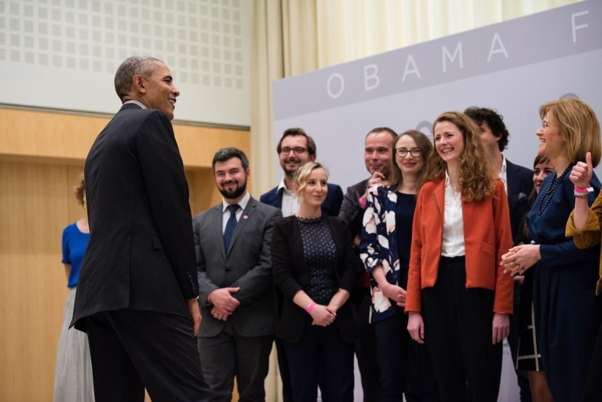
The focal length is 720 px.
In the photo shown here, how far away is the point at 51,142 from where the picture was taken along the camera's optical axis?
5801mm

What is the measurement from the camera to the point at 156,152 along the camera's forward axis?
251 centimetres

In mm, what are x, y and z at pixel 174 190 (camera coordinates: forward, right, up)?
(2516, -444, 36)

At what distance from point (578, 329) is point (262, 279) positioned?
1764mm

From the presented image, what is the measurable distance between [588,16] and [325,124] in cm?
198

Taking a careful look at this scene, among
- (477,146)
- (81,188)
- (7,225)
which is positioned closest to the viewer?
(477,146)

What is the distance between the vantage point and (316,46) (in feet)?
22.1

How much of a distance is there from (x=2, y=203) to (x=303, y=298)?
3.35m

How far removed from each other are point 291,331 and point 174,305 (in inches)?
55.5

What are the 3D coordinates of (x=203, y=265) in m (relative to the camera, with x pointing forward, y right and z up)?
(4.26, -0.58, -0.38)

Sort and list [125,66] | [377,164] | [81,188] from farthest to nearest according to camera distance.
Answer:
[81,188]
[377,164]
[125,66]

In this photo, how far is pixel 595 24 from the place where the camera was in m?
3.78

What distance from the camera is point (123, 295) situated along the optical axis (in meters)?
2.42

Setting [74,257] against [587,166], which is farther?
[74,257]

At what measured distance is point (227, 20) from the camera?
6957 mm

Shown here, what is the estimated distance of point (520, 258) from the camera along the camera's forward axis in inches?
119

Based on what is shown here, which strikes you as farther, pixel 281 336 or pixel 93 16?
pixel 93 16

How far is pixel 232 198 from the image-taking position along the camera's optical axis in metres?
4.29

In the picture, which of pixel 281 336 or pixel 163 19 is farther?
pixel 163 19

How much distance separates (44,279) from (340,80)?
3.05 m

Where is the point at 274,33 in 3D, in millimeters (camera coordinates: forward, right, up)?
(6812, -247, 1589)

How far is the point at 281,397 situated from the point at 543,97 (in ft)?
11.8

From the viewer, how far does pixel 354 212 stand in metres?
4.07
